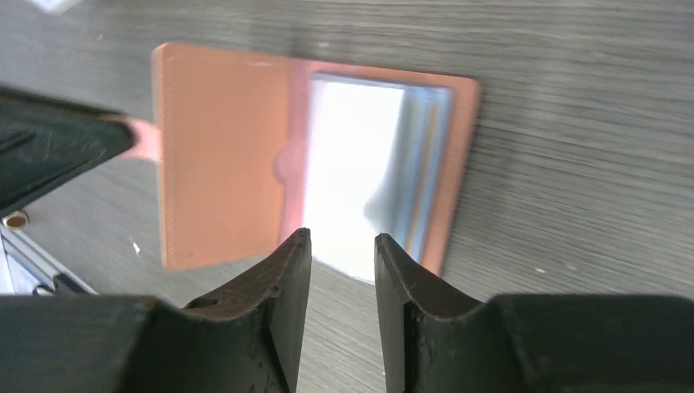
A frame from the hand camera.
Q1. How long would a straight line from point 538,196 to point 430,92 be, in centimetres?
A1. 6.2

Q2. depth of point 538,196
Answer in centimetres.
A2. 14.4

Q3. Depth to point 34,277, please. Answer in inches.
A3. 20.5

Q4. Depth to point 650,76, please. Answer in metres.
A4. 0.117

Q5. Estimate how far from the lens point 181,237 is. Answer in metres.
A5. 0.171

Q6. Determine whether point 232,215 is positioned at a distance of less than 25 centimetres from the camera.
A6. Yes.

